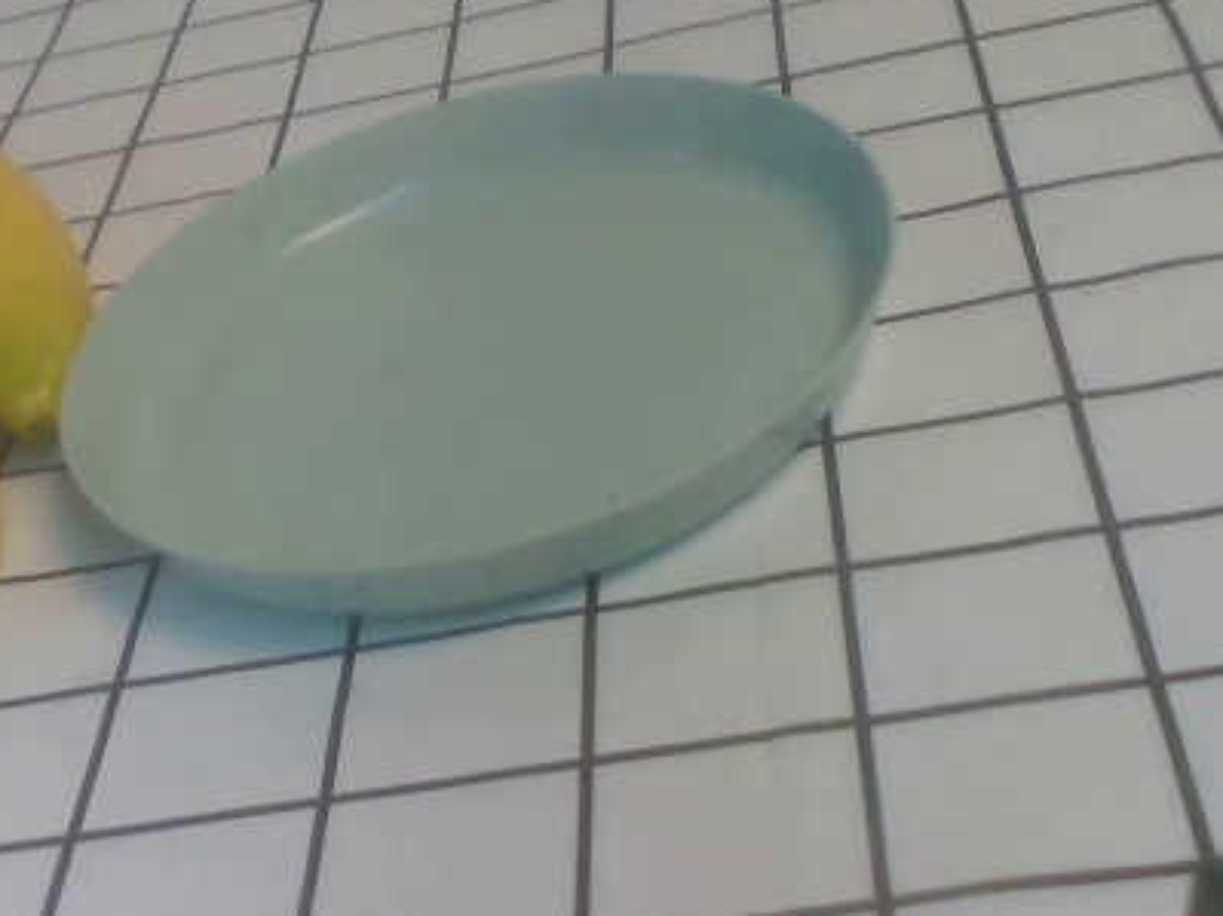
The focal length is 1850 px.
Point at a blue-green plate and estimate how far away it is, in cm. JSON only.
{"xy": [485, 347], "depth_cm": 43.8}
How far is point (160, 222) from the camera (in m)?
0.544
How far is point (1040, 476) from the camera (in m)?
0.370
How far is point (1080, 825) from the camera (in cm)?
29.9
